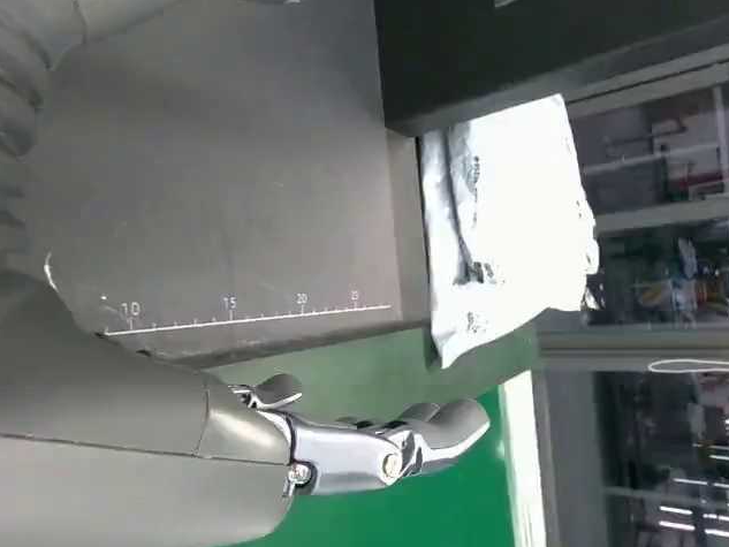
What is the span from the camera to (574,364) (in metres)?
2.396

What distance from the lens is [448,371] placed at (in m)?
0.492

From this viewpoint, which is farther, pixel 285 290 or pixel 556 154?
pixel 556 154

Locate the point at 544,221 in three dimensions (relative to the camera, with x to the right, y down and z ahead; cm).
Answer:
(18.1, -5.2, 50.4)

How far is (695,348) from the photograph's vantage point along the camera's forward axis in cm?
209.6

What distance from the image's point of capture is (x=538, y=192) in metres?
0.496

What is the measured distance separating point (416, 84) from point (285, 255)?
168mm

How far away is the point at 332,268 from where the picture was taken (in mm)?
304

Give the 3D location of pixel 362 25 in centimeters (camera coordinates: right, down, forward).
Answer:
(-0.2, -17.8, 35.7)

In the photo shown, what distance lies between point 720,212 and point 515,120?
2124 mm

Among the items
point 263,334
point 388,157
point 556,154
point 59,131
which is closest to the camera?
point 59,131

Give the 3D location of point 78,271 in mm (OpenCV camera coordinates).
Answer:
(-106, -1, 182)

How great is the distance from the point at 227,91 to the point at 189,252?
8.6cm

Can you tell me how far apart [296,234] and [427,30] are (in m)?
0.180

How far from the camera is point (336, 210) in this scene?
31.2cm

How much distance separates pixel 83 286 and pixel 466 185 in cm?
32.6

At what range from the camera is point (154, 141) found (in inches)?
8.30

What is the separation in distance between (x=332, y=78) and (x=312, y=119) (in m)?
0.040

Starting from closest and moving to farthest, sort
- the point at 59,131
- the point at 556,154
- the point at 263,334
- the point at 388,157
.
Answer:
the point at 59,131
the point at 263,334
the point at 388,157
the point at 556,154

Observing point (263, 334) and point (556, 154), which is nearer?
point (263, 334)

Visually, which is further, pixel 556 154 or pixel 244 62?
pixel 556 154

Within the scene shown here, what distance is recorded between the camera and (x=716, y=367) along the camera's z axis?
1.982 m

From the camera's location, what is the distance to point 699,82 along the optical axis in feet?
7.007
